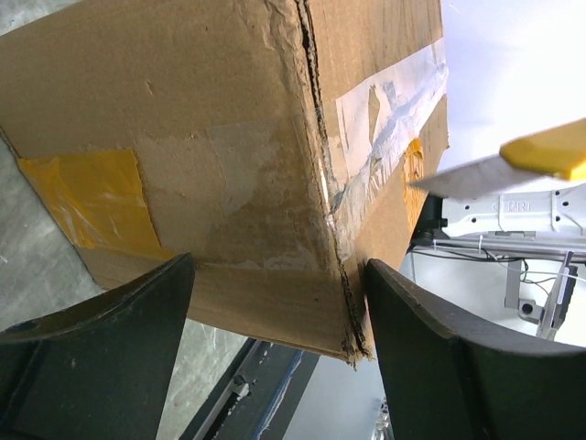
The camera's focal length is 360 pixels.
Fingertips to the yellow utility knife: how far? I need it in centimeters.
10 centimeters.

